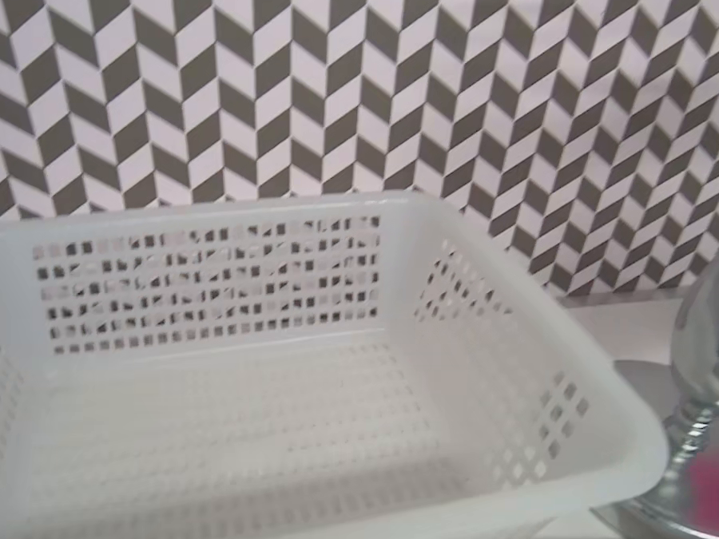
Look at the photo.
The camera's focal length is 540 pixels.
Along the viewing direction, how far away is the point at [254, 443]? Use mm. 350 millimetres.
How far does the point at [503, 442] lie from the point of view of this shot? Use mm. 330 millimetres.
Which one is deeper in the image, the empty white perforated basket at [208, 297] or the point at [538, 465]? The empty white perforated basket at [208, 297].
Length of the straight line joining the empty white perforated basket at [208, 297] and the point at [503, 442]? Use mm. 216 millimetres.
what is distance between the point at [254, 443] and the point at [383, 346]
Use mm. 136 millimetres.
